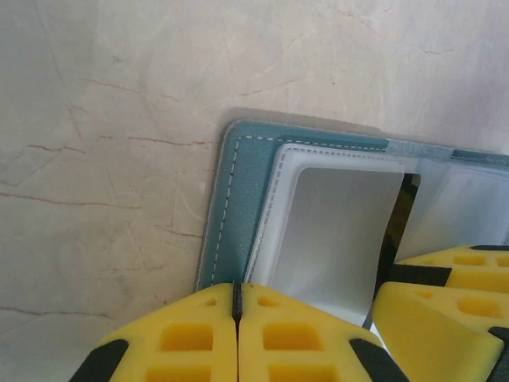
Operator: Along the approach vector, what's the offset from the TCP to the card holder located at (244,188)?
Robot: 0.6 centimetres
Operator: Is the card holder located at (244,188) on the gripper's line, within 5 centimetres?
Robot: yes
